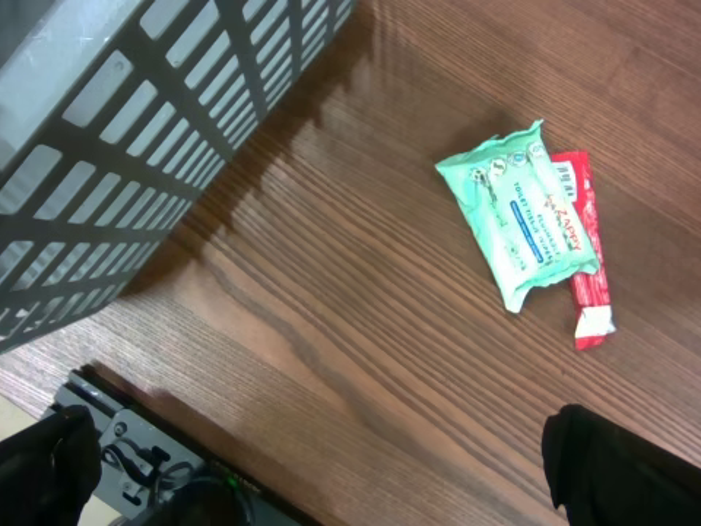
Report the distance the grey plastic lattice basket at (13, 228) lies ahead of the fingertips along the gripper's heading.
Around 7.5 cm forward.

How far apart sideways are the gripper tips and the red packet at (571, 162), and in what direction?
Approximately 19.0 cm to the right.

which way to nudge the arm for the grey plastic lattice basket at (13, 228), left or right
Going by the photo, left.

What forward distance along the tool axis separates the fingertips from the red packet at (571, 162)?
That'd be 29.6 cm.

